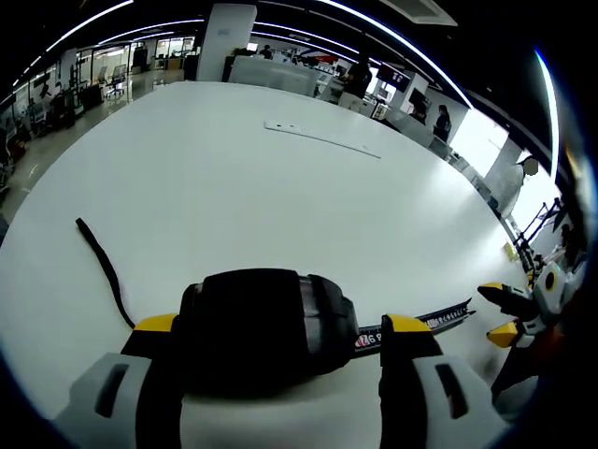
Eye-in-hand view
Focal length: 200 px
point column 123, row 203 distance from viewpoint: 15.5 cm
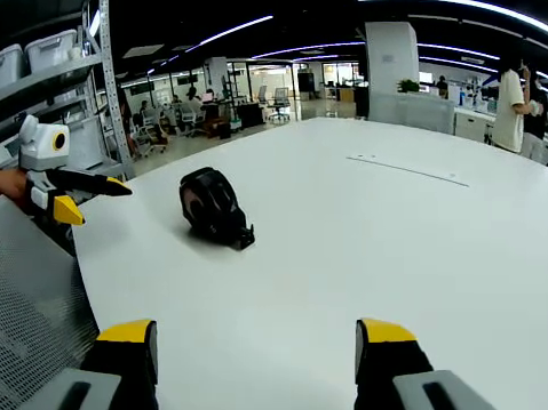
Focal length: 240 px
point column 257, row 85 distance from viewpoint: 528.5 cm
